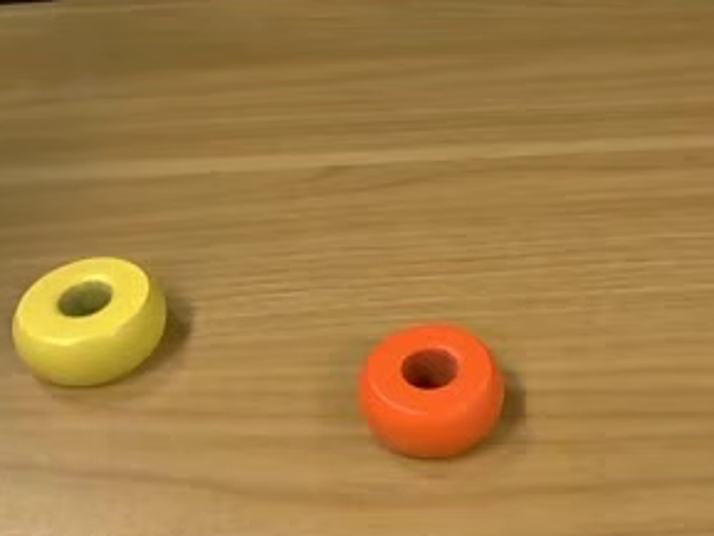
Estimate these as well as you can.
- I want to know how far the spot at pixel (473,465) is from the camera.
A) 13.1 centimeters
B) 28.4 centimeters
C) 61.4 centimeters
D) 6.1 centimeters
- B
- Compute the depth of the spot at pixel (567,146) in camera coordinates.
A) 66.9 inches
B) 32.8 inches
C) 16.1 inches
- C
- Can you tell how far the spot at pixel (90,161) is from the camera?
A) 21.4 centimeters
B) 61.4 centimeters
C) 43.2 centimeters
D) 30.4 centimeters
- C
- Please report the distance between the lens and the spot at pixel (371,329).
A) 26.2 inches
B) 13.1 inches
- B
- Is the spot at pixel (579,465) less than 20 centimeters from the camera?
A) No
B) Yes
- A
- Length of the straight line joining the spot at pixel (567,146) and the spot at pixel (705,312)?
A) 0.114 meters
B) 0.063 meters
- A
